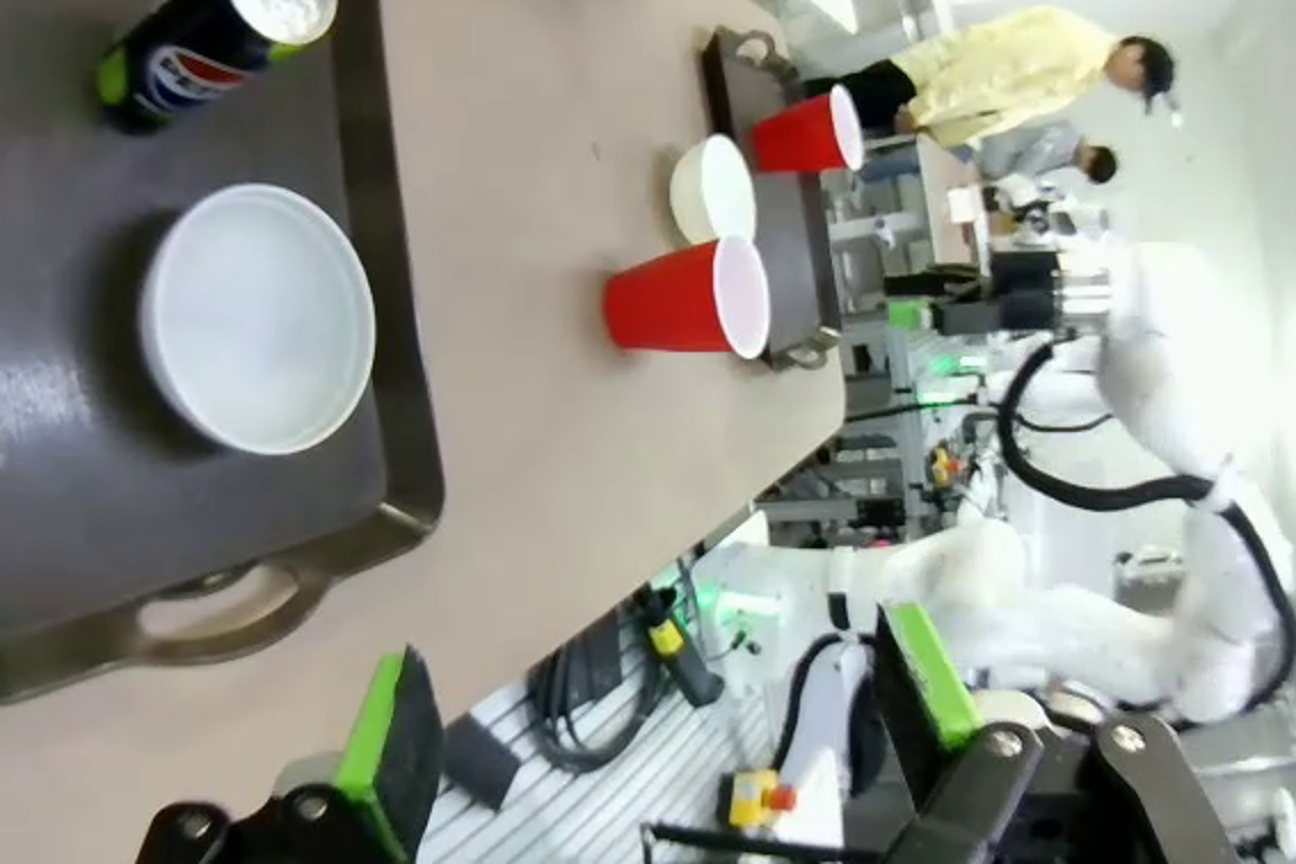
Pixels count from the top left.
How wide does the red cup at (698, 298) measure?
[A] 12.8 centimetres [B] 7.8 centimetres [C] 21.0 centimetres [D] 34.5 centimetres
B
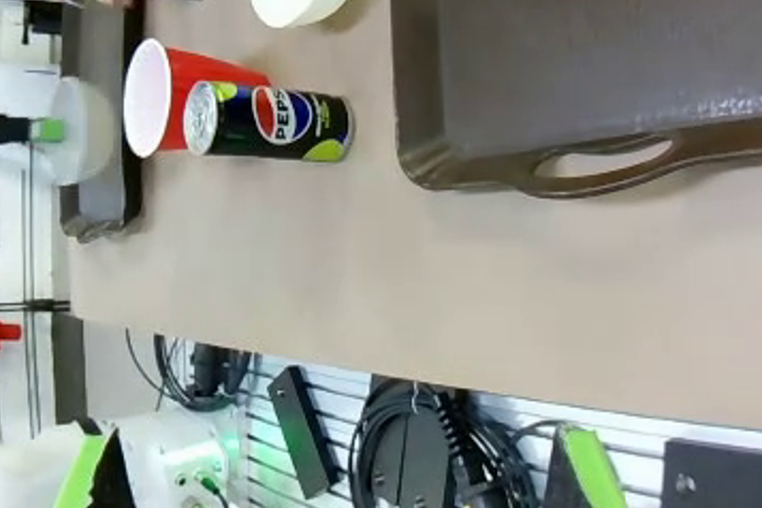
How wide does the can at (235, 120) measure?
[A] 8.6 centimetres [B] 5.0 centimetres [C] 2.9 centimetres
B
